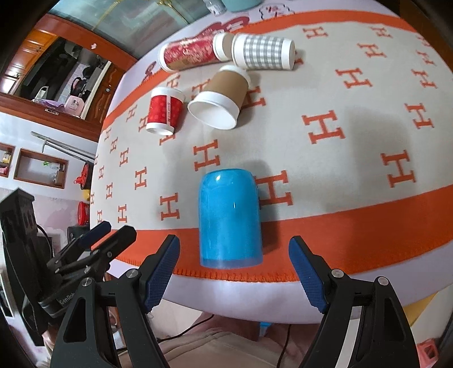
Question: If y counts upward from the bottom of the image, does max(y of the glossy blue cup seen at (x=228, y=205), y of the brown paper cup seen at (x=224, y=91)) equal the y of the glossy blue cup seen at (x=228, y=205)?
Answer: No.

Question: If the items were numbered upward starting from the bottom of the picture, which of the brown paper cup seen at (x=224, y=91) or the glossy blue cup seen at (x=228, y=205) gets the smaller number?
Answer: The glossy blue cup.

